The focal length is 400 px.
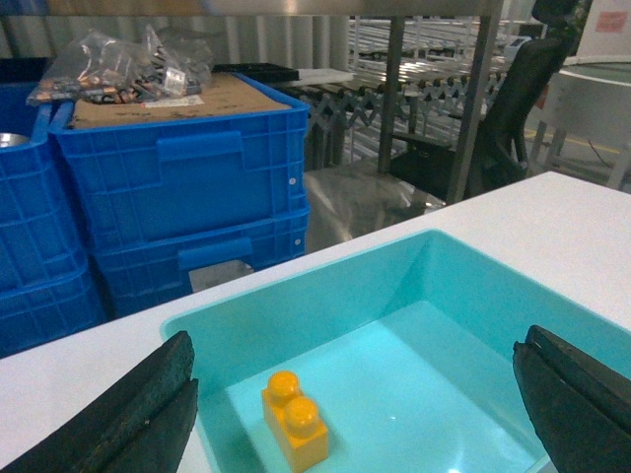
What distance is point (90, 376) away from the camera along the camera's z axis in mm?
405

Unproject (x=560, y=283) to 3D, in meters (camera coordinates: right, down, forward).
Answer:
(0.326, 0.051, 0.554)

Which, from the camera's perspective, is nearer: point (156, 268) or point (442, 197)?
point (156, 268)

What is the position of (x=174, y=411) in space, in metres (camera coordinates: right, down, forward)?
(-0.034, 0.037, 0.089)

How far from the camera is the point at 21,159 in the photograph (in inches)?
15.82

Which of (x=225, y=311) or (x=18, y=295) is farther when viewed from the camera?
(x=18, y=295)

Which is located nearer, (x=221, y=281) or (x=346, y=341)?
(x=346, y=341)

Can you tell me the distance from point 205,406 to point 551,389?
0.341 meters

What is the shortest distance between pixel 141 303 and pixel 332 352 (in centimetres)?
31.4

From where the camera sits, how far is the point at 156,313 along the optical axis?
1.611 feet

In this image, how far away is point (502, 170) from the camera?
58.66 inches

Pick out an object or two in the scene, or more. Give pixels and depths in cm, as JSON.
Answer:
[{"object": "orange-yellow brick", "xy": [294, 423], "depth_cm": 29.6}, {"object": "blue box", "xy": [297, 281], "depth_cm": 38.4}]

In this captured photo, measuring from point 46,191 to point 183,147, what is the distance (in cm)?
15.5

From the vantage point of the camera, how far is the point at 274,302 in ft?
1.244

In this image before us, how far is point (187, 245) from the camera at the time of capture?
565 millimetres

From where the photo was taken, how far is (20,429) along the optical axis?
357 mm

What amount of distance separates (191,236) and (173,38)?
398 mm

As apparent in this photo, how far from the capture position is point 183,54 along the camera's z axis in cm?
71.8
